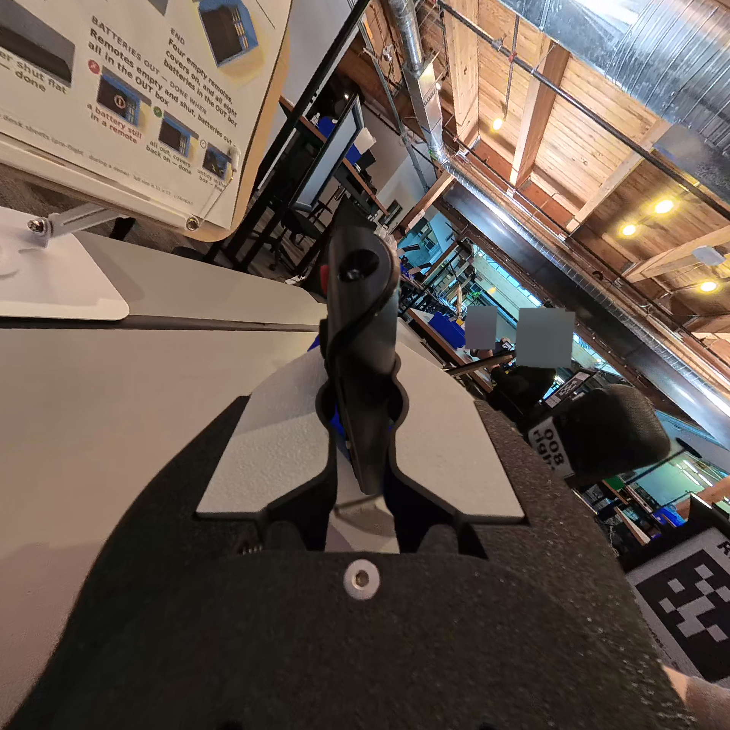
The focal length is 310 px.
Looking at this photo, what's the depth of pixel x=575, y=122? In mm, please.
3752 mm

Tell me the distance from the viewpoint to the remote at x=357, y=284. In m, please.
0.076 m

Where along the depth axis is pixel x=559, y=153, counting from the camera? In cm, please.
440.5 cm

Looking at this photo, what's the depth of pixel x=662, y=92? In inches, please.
69.9 in

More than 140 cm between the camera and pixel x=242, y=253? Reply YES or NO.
YES

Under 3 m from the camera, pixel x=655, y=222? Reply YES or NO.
NO

